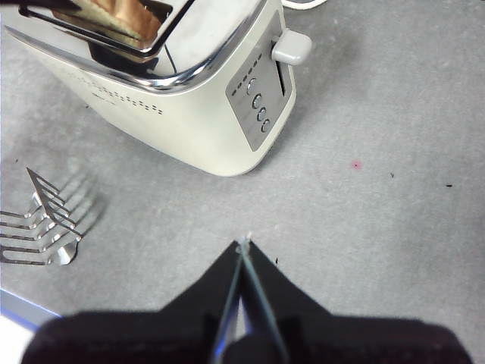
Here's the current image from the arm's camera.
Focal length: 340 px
Judging by the photo, are the gripper fingertips left of the bread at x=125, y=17 or right of it? -> right
Is the gripper pointing at the button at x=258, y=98 with an error of more than 5 cm? Answer yes or no. -> no
The bread stays where it is. Does the toaster need to be moved left or right to reach it? -> left
which way does the bread move in the image to get to the button, up or down? -> down
Would the fingertips undershoot the bread if the gripper advanced 7 cm? Answer yes or no. -> yes
To get to the bread, what vertical direction in the photo does the toaster need to move in? -> up
